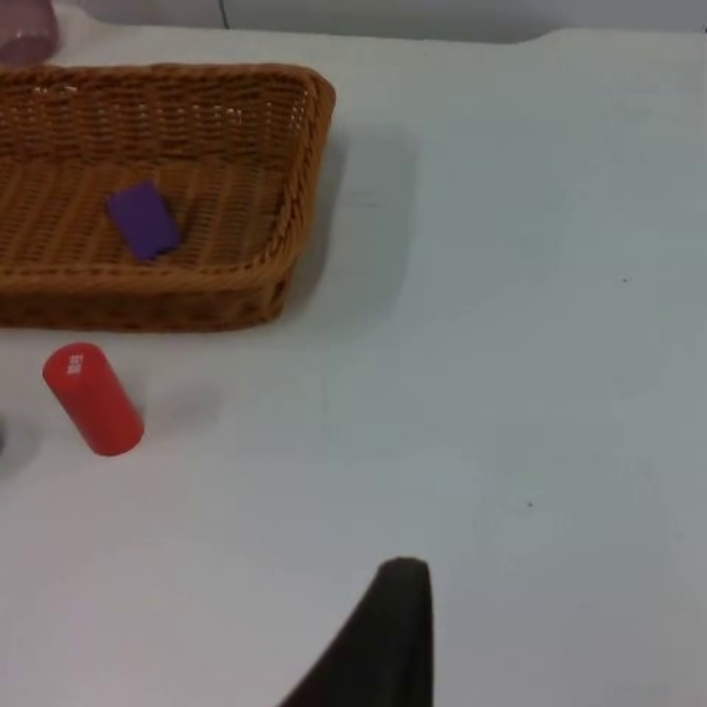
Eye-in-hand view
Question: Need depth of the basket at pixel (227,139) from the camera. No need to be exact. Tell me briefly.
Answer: 61 cm, roughly.

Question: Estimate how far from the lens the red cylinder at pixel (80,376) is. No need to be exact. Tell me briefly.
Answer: Looks like 43 cm.

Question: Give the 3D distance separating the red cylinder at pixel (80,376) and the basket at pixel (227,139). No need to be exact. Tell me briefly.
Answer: My estimate is 24 cm.

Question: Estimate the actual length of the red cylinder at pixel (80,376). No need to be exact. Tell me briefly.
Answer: 6 cm or so.

